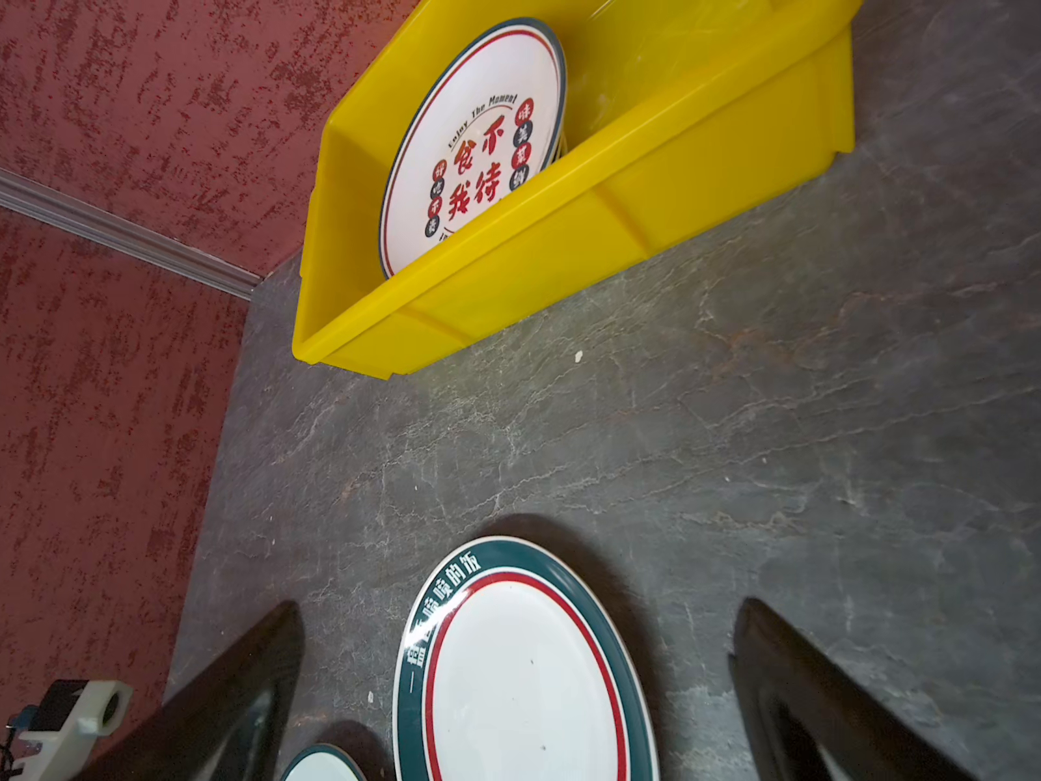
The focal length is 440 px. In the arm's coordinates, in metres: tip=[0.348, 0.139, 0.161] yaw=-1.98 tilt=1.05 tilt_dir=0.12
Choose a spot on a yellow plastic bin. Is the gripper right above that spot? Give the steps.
Yellow plastic bin: at (708, 88)
Where the gripper would land: (727, 605)
Offset right in the image: about 0.051 m (as if seen from straight overhead; perspective puts the point's pixel left of the landing spot)
Offset up in the image: about 0.163 m
Image right, in the arm's axes = (cos(yaw), sin(yaw)) = (cos(-1.98), sin(-1.98)) = (-0.398, -0.917)
Image up, in the arm's axes = (-sin(yaw), cos(yaw)) = (0.917, -0.398)
Move = offset right * image right + offset up * image up = 0.051 * (-0.398, -0.917) + 0.163 * (0.917, -0.398) = (0.129, -0.112) m
New position = tip + move = (0.348, 0.139) + (0.129, -0.112) = (0.477, 0.027) m
Length of the move = sqrt(0.129^2 + (-0.112)^2) = 0.171 m
Lined up (within 0.02 m)? 0.171 >= 0.02, so no
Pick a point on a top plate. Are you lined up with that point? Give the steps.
Top plate: at (482, 134)
Where the gripper would land: (727, 605)
Offset right in the image: about -0.110 m
Offset up in the image: about 0.303 m
Image right, in the arm's axes = (cos(yaw), sin(yaw)) = (cos(-1.98), sin(-1.98)) = (-0.398, -0.917)
Image up, in the arm's axes = (-sin(yaw), cos(yaw)) = (0.917, -0.398)
Move = offset right * image right + offset up * image up = -0.110 * (-0.398, -0.917) + 0.303 * (0.917, -0.398) = (0.322, -0.020) m
New position = tip + move = (0.348, 0.139) + (0.322, -0.020) = (0.670, 0.119) m
Length of the move = sqrt(0.322^2 + (-0.020)^2) = 0.323 m
Lined up (within 0.02 m)? 0.323 >= 0.02, so no
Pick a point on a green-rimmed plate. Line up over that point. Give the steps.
Green-rimmed plate: at (516, 687)
Where the gripper would land: (727, 605)
Offset right in the image: about -0.120 m
Offset up in the image: about -0.045 m
Image right, in the arm's axes = (cos(yaw), sin(yaw)) = (cos(-1.98), sin(-1.98)) = (-0.398, -0.917)
Image up, in the arm's axes = (-sin(yaw), cos(yaw)) = (0.917, -0.398)
Move = offset right * image right + offset up * image up = -0.120 * (-0.398, -0.917) + (-0.045) * (0.917, -0.398) = (0.006, 0.128) m
New position = tip + move = (0.348, 0.139) + (0.006, 0.128) = (0.354, 0.267) m
Length of the move = sqrt(0.006^2 + 0.128^2) = 0.128 m
Lined up before moving (within 0.02 m)? 0.128 >= 0.02, so no
